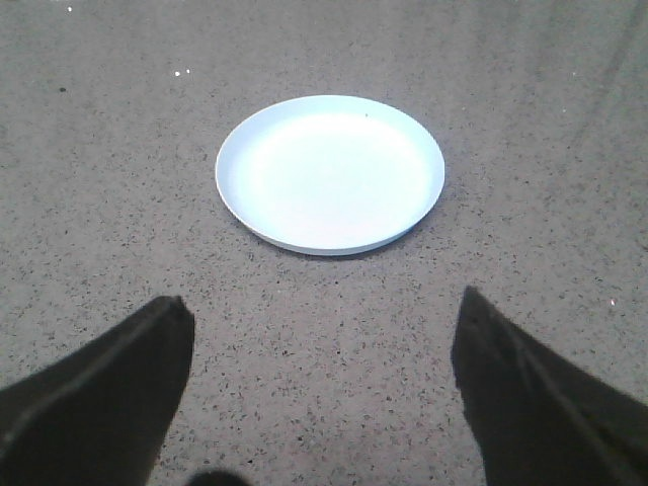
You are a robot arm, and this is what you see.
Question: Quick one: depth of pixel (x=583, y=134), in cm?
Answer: 45.2

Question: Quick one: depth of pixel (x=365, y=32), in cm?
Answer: 58.5

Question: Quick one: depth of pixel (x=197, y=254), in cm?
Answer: 36.4

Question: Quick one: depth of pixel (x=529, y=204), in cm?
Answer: 39.5

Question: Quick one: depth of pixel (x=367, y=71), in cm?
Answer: 53.0

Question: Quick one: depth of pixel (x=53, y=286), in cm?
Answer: 34.6

